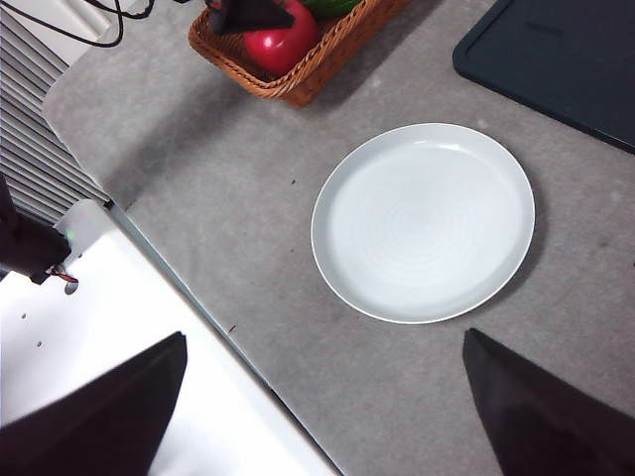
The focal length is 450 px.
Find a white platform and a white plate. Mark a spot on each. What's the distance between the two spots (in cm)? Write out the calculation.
White platform: pixel (84, 332), depth ≈ 48.3 cm
White plate: pixel (424, 221), depth ≈ 38.9 cm
Offset in the image plane ≈ 36.3 cm
Depth offset = 48.3 - 38.9 = 9.4 cm
Distance = √(offset in the image plane² + depth offset²) = √(36.3² + 9.4²) = 37.5 cm
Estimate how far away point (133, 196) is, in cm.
54.3
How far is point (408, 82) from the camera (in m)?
0.460
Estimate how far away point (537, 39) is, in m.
0.420
